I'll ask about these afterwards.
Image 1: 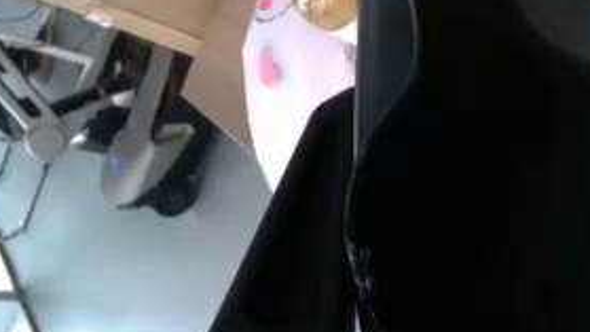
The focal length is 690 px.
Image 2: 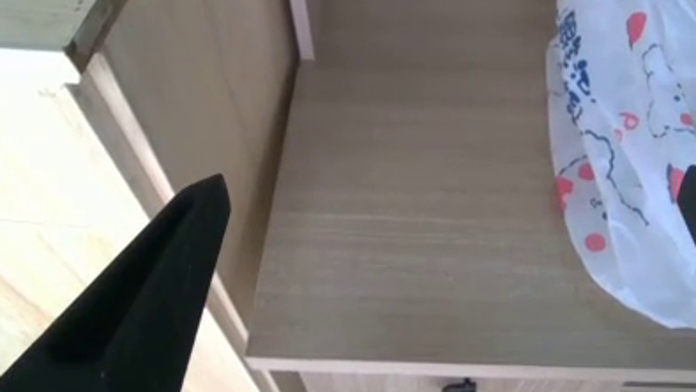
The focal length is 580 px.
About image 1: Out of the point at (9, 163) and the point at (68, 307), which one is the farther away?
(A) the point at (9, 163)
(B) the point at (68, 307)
(A) the point at (9, 163)
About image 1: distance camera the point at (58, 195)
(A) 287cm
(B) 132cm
(A) 287cm
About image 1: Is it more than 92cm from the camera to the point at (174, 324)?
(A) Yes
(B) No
(A) Yes
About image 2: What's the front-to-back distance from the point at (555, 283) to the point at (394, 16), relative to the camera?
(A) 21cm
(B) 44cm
(A) 21cm
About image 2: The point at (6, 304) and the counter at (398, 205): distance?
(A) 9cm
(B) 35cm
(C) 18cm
(B) 35cm
